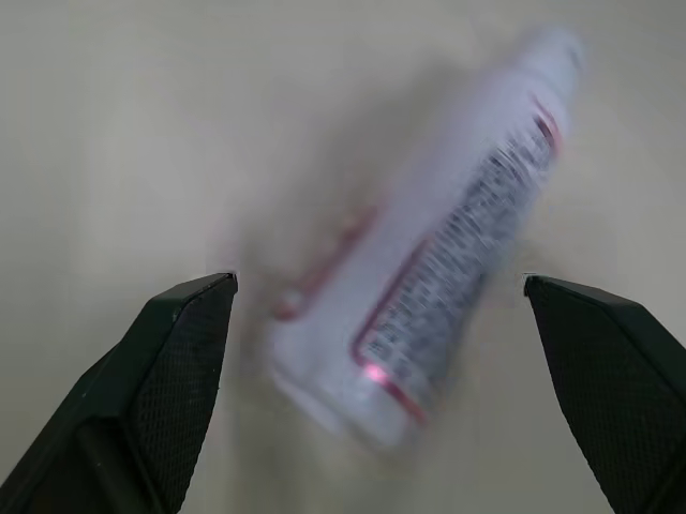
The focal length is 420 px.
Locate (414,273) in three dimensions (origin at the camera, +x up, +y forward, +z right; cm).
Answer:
(-0.4, 10.3, 1.8)

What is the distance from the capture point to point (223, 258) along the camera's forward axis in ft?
0.413

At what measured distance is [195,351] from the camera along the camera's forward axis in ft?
0.247

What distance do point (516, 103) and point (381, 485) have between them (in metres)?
0.119

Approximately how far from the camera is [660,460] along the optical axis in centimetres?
5.9

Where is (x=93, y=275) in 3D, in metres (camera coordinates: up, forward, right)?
(-0.005, 0.119, -0.069)

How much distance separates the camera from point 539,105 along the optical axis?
0.137m

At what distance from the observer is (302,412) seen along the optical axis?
0.340 ft

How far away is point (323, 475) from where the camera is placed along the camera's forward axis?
3.92 inches

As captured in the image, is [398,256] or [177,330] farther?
[398,256]

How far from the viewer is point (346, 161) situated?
14.7cm

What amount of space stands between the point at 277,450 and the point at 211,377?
0.099ft

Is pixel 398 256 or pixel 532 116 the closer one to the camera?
pixel 398 256

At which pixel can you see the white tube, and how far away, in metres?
(449, 258), 0.106 metres

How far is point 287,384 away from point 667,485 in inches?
2.90

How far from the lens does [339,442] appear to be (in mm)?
102

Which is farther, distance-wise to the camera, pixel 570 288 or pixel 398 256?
pixel 398 256
